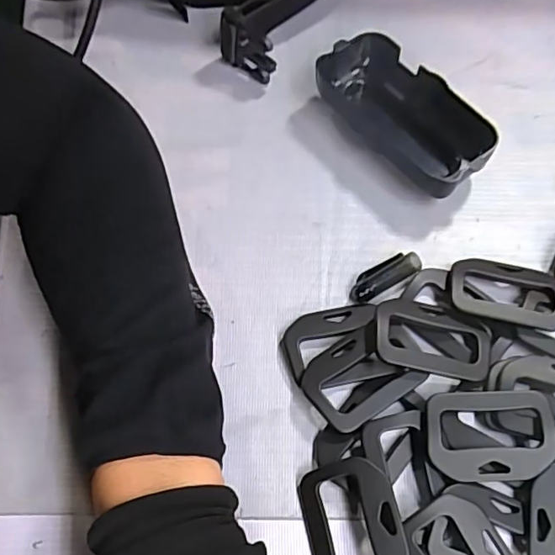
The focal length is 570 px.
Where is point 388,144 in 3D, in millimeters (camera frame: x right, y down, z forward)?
(67, -73, 357)

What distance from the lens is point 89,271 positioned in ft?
0.828

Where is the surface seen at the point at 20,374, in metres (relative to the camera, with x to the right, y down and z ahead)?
(-0.128, 0.052, 0.286)

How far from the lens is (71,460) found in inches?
10.20

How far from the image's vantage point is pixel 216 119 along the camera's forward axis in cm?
37.0

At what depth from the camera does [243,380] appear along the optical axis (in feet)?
0.923

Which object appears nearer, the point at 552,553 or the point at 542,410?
the point at 552,553

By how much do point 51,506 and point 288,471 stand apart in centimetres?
11.1

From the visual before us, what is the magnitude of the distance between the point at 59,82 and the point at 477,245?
22.3cm

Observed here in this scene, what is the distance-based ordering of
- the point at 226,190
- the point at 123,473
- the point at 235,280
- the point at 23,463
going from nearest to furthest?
the point at 123,473 < the point at 23,463 < the point at 235,280 < the point at 226,190

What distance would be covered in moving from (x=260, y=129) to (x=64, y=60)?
0.120 metres

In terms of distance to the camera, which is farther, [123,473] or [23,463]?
[23,463]

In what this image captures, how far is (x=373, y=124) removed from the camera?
14.47 inches

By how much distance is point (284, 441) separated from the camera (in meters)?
0.264

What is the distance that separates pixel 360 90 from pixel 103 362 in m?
0.238

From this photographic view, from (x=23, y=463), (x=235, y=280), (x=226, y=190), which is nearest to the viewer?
(x=23, y=463)

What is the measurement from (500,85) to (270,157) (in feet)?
0.515

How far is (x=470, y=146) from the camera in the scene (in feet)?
1.110

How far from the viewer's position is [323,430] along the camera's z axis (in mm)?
264

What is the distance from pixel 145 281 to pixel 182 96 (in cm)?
16.9

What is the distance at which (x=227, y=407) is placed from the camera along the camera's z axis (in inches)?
10.74

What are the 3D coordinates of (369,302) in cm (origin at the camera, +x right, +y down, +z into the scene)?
(4.9, 1.6, 30.0)
